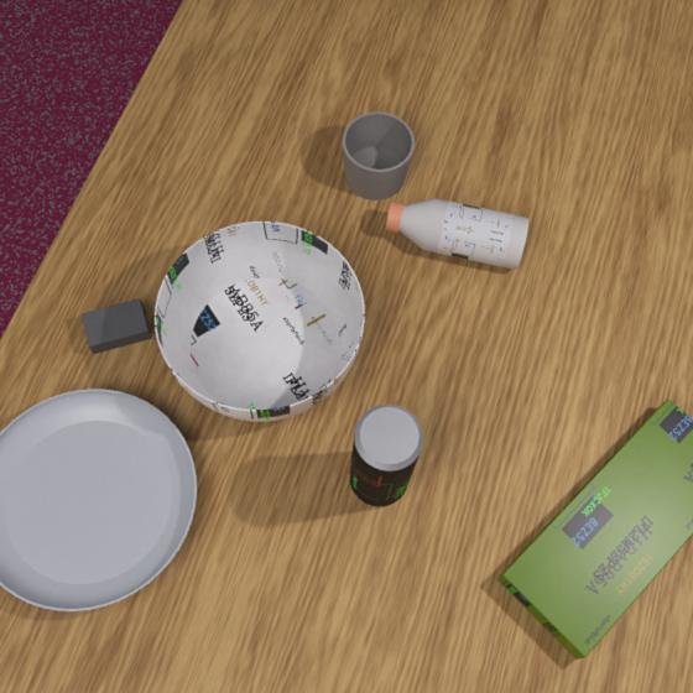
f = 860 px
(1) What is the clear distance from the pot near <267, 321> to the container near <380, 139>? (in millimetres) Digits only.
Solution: 98
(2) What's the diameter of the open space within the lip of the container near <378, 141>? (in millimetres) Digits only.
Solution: 66
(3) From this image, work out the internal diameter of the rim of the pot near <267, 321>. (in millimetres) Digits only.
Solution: 180
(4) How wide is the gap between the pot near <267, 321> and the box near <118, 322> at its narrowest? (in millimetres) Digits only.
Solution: 27
